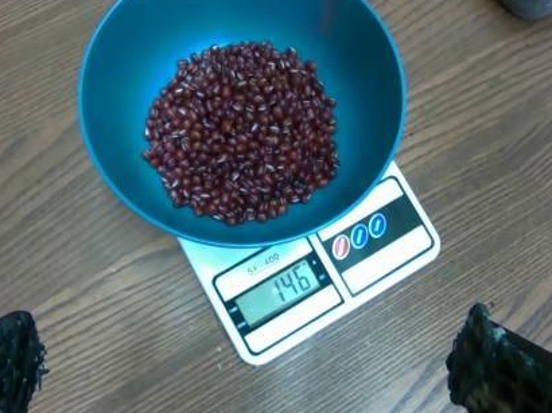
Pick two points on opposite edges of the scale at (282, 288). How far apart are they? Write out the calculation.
Actual span ≈ 15.3 cm
Edges: (212, 306), (417, 200)
Span in the image = √((417 − 212)² + (306 − 200)²) = 231 px
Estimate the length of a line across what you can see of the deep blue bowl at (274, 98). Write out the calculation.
Actual span ≈ 16.6 cm
Edges: (80, 98), (405, 98)
Span in the image = 405 − 80 = 325 px
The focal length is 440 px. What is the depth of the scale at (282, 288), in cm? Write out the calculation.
Depth = focal length × actual span ÷ span in the image = 440 × 15.3 ÷ 231 = 29.1 cm
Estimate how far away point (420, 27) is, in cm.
35.5
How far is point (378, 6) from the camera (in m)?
0.360
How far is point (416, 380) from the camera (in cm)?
28.2
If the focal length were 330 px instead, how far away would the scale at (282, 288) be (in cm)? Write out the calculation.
Depth = focal length × actual span ÷ span in the image = 330 × 15.3 ÷ 231 = 21.9 cm
